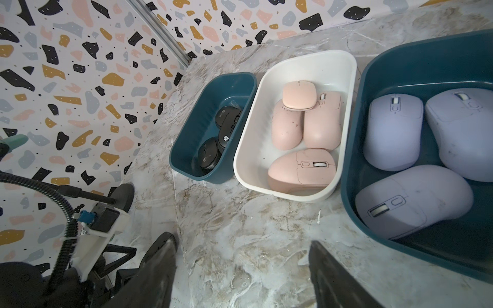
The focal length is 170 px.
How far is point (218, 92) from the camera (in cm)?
45.5
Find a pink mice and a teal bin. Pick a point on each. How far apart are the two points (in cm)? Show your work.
Pink mice: pixel (303, 170), depth: about 25.5 cm
Teal bin: pixel (422, 68), depth: about 23.8 cm
Gap across the image: about 20.6 cm
Depth gap = 25.5 - 23.8 = 1.7 cm
Total distance = sqrt(gap across the image^2 + depth gap^2) = sqrt(20.6^2 + 1.7^2) = 20.7 cm
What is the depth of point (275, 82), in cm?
35.5
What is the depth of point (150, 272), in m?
0.07
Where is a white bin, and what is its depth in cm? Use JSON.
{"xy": [327, 68], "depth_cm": 30.9}
